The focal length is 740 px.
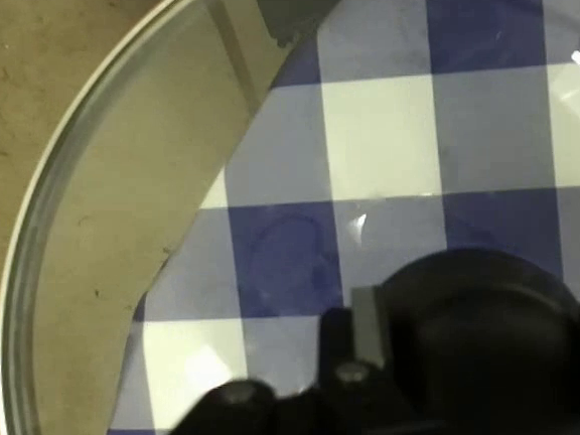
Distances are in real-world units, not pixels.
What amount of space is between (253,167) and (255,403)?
6.93 inches

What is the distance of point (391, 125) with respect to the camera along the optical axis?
0.892ft

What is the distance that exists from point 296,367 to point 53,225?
0.107m

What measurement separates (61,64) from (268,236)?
961 millimetres

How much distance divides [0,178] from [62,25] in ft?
0.839

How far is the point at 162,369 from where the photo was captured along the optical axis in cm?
29.4

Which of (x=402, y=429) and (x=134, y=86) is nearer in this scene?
(x=402, y=429)

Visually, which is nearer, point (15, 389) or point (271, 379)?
point (15, 389)

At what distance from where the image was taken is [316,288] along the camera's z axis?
0.919 ft

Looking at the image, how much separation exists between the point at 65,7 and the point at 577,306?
1.108m

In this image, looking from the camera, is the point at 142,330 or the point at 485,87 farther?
the point at 142,330

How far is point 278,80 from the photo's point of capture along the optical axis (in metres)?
0.278

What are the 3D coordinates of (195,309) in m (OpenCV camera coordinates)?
(-0.036, 0.036, 0.290)

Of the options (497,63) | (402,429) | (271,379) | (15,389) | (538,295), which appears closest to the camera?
(402,429)

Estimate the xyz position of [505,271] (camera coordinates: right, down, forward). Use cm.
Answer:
(4.9, 1.2, 16.4)

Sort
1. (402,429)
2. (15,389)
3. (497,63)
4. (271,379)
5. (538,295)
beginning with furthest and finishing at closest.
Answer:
(271,379), (497,63), (15,389), (538,295), (402,429)

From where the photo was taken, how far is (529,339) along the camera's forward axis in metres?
0.151

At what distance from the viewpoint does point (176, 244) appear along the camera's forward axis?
290 mm

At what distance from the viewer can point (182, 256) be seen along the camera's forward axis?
0.290m

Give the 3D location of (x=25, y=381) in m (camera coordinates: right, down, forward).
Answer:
(-0.079, 0.050, 0.228)

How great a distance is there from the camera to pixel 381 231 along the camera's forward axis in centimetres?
27.4

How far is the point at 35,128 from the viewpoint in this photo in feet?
3.841

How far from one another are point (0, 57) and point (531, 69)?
107.3 centimetres
